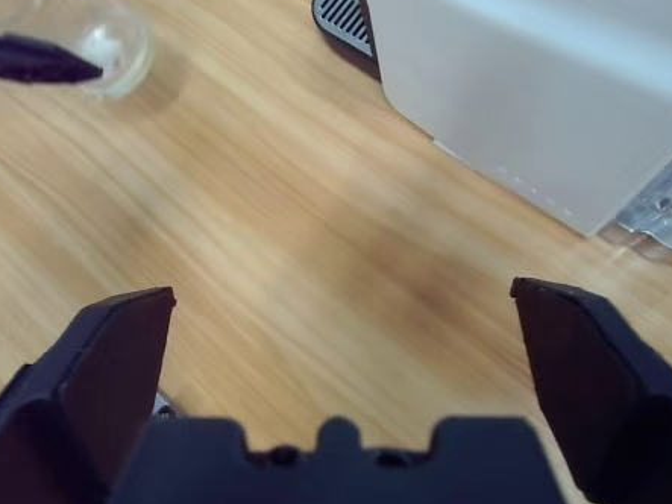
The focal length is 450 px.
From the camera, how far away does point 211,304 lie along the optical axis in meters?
0.340

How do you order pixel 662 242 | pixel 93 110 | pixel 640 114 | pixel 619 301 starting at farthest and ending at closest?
pixel 93 110, pixel 619 301, pixel 662 242, pixel 640 114

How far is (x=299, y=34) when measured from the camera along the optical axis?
0.391 meters

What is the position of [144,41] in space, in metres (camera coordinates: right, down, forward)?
(-0.140, -0.153, 0.353)

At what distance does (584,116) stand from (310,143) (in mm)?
201

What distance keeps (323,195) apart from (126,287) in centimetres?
17.4

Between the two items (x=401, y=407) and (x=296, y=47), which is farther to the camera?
(x=296, y=47)

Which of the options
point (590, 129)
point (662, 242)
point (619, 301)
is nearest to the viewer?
point (590, 129)

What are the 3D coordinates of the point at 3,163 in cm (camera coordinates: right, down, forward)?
(-30.3, -8.0, 42.3)

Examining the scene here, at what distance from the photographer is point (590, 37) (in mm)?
180

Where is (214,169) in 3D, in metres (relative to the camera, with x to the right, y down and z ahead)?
(-0.097, -0.065, 0.373)

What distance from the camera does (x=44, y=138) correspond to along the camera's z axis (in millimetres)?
420

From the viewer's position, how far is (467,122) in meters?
0.289

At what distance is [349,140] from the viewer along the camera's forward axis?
1.165 ft

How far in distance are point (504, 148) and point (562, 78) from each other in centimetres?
7.8

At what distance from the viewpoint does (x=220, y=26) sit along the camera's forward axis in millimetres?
411

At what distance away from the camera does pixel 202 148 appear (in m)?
0.381

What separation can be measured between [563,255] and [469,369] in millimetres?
97

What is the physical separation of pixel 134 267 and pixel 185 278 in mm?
48

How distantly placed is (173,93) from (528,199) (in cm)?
29.9

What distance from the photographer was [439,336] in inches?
11.77

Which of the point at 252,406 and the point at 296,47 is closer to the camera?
the point at 252,406
